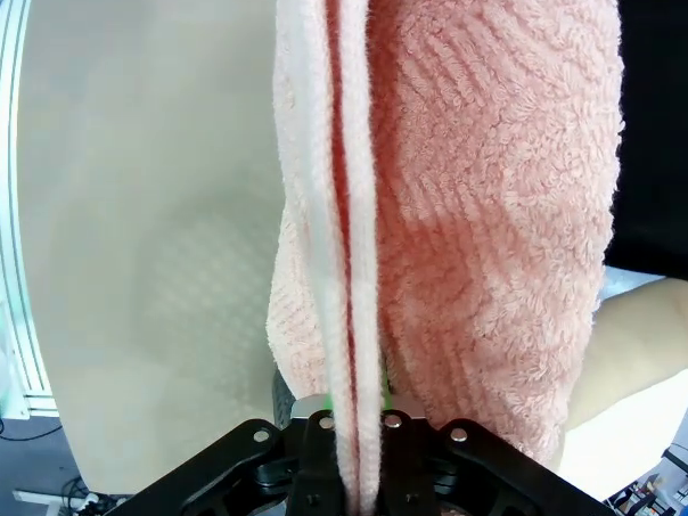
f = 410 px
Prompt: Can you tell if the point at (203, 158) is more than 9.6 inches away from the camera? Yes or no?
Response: Yes.

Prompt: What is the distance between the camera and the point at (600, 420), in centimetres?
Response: The point at (600, 420) sits about 87.9 centimetres away.

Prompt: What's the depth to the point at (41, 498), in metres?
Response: I'd estimate 1.378 metres.

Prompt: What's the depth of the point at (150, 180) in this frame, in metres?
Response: About 0.464 metres from the camera.

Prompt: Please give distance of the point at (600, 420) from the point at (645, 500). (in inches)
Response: That's roughly 116.5 inches.

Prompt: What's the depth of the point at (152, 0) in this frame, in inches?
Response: It's about 16.0 inches away.

